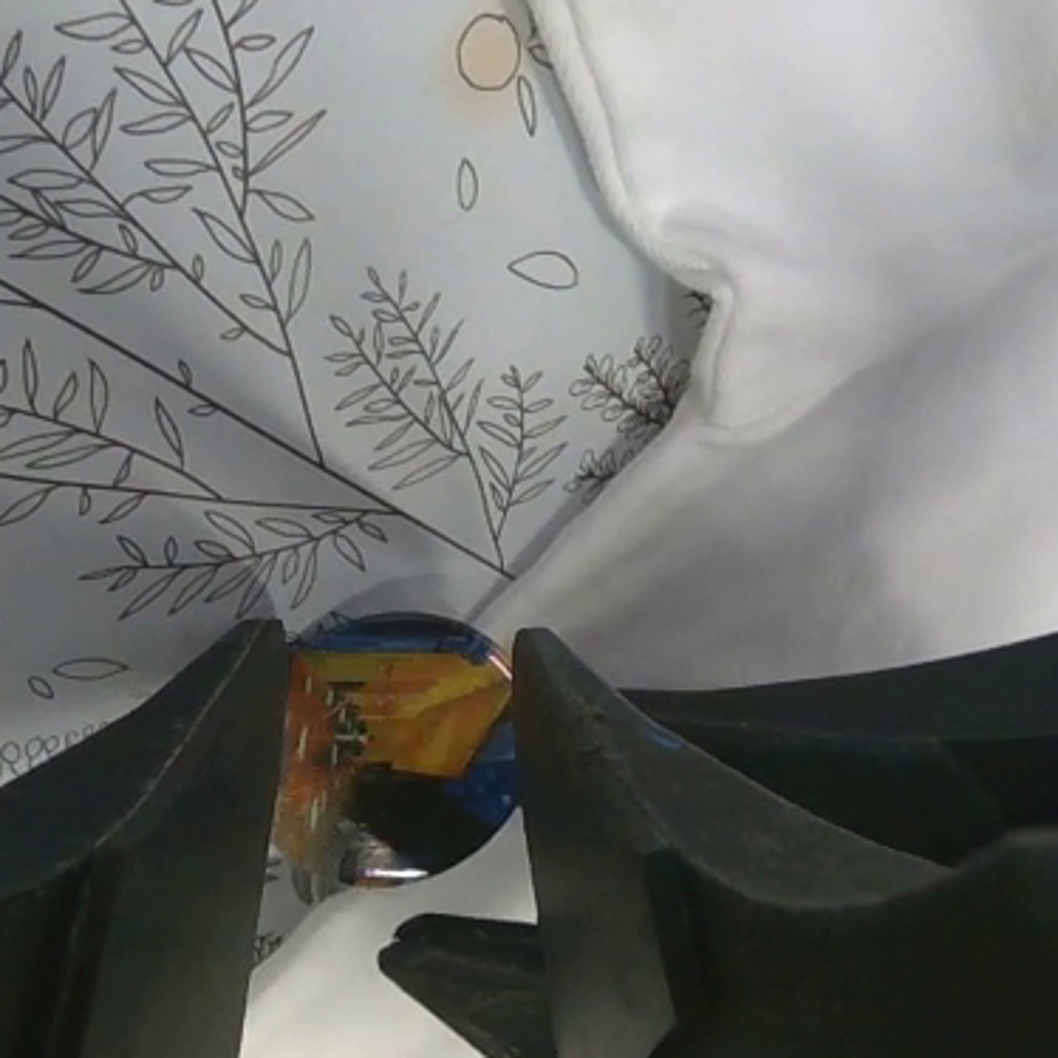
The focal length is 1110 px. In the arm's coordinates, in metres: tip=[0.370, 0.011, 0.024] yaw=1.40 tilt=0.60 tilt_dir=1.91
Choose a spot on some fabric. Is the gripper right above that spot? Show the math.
Fabric: at (963, 103)
Where the gripper would land: (372, 628)
Error right in the image ≈ 0.098 m
Error up in the image ≈ 0.059 m
Image right, in the arm's axes = (cos(yaw), sin(yaw)) = (cos(1.40), sin(1.40)) = (0.170, 0.985)
Image up, in the arm's axes = (-sin(yaw), cos(yaw)) = (-0.985, 0.170)
Move = error right × image right + error up × image up = 0.098 × (0.170, 0.985) + 0.059 × (-0.985, 0.170) = (-0.041, 0.107) m
Target = tip + move = (0.370, 0.011) + (-0.041, 0.107) = (0.329, 0.118) m
Distance to move = √((-0.041)² + 0.107²) = 0.115 m
Lined up (within 0.02 m)? 0.115 ≥ 0.02, so no
